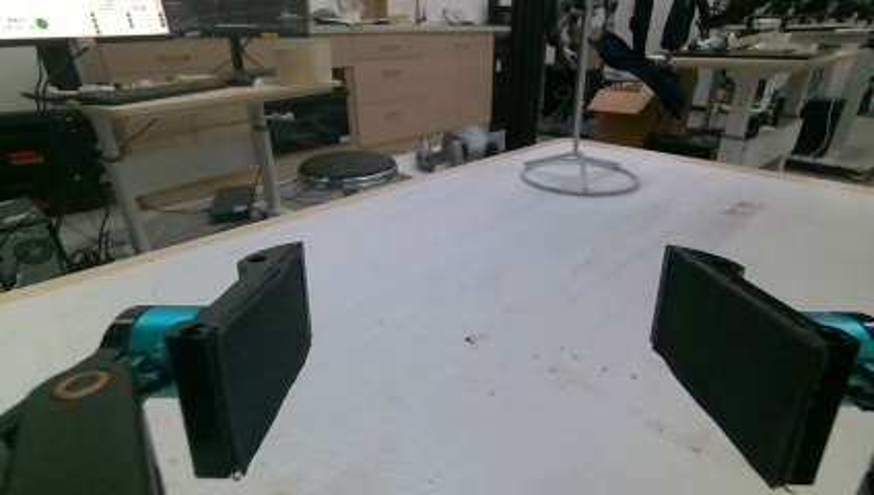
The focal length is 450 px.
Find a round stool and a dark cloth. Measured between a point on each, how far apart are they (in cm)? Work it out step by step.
Round stool: at (347, 170), depth ≈ 141.3 cm
Dark cloth: at (666, 79), depth ≈ 41.8 cm
Offset across the image ≈ 50.7 cm
Depth offset = 141.3 − 41.8 = 99.5 cm
Total distance = √(offset across the image² + depth offset²) = √(50.7² + 99.5²) = 111.7 cm
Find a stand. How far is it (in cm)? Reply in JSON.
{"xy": [580, 188], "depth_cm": 50.4}
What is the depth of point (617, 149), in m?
0.663
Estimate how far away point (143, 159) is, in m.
1.610
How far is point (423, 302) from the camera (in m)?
0.298
